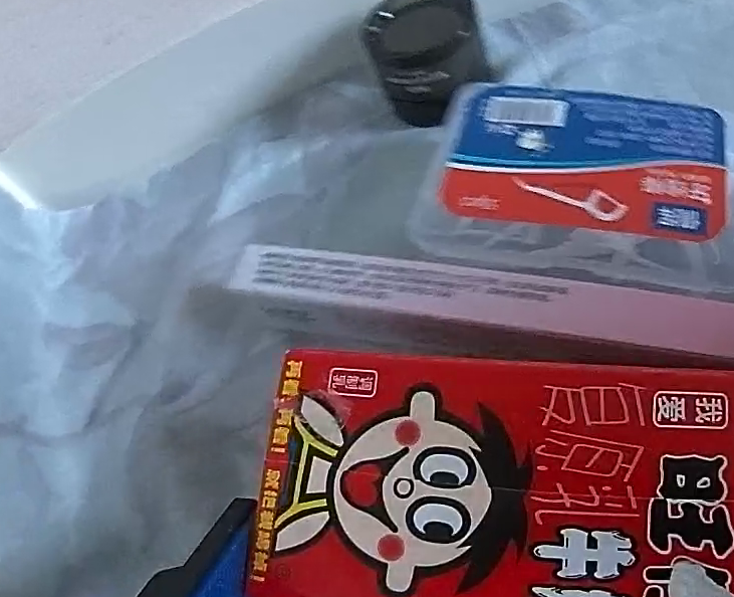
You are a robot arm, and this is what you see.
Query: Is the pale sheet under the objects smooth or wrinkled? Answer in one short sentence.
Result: The pale sheet is wrinkled.
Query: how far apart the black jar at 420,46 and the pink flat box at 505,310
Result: The direct distance between the black jar at 420,46 and the pink flat box at 505,310 works out to 86 millimetres.
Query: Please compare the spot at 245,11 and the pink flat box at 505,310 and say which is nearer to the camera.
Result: Measured from the camera, the closer of the spot at 245,11 and the pink flat box at 505,310 is the pink flat box at 505,310.
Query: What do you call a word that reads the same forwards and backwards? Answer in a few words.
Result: A palindrome
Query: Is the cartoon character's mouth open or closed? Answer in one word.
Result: Open
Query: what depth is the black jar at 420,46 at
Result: The estimated depth of the black jar at 420,46 from the camera is 163 millimetres.
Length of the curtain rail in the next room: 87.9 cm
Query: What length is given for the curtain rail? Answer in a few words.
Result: 87.9 cm
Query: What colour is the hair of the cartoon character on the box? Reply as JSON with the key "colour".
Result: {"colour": "black"}
